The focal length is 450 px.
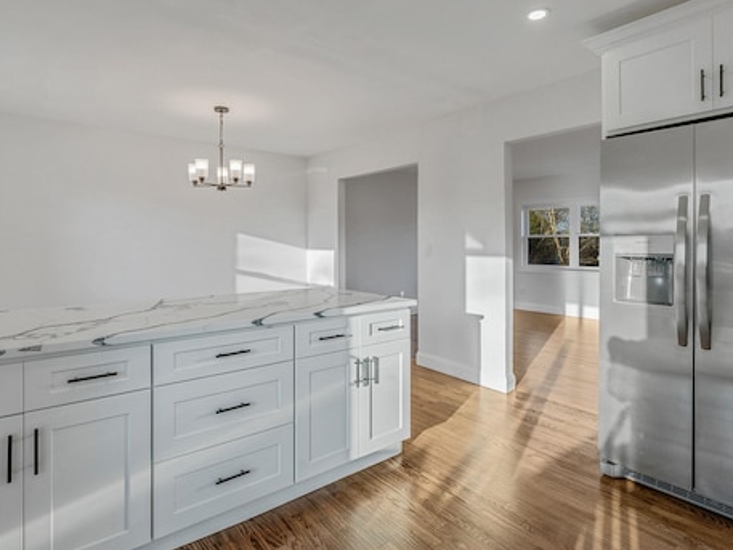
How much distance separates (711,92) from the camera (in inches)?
83.9

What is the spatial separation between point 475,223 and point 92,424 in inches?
132

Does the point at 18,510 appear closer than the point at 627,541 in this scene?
Yes

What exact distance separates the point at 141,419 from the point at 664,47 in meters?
3.00

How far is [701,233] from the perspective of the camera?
2093 millimetres

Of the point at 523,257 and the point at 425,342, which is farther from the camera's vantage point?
the point at 523,257

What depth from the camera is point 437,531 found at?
6.81 ft

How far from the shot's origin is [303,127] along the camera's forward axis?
476 centimetres

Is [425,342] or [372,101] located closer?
[372,101]

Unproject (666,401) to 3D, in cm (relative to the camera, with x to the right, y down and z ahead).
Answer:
(149, 62, 231)

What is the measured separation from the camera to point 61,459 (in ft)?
5.09

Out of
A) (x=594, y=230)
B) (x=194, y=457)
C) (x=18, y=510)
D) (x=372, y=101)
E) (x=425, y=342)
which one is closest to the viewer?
(x=18, y=510)

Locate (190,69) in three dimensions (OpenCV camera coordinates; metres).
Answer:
(-1.28, -1.50, 3.12)

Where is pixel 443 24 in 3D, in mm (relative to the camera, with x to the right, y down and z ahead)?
(446, -1464, 2534)

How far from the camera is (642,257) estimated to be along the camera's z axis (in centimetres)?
235

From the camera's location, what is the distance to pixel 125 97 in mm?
3692

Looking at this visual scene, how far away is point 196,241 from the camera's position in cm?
545

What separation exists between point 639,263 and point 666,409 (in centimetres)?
73

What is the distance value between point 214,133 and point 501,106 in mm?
3168

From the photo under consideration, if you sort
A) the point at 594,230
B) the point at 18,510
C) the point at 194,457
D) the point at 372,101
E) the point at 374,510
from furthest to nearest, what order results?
the point at 594,230, the point at 372,101, the point at 374,510, the point at 194,457, the point at 18,510

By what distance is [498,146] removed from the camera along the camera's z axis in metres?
3.89

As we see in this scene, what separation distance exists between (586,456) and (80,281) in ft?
15.9

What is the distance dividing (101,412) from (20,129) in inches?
161
